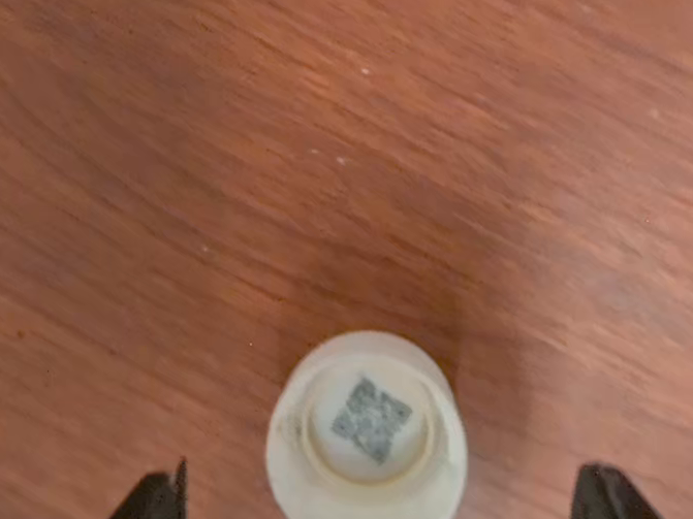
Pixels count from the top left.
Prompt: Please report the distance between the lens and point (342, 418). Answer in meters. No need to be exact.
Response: About 0.12 meters from the camera.

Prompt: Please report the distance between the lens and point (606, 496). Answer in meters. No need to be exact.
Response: About 0.09 meters from the camera.

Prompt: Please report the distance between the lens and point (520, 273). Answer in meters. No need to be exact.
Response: About 0.12 meters from the camera.

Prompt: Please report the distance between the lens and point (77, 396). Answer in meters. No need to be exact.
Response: About 0.13 meters from the camera.

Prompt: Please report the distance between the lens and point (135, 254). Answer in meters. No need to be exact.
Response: About 0.12 meters from the camera.

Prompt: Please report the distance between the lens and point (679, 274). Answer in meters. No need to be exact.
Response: About 0.11 meters from the camera.

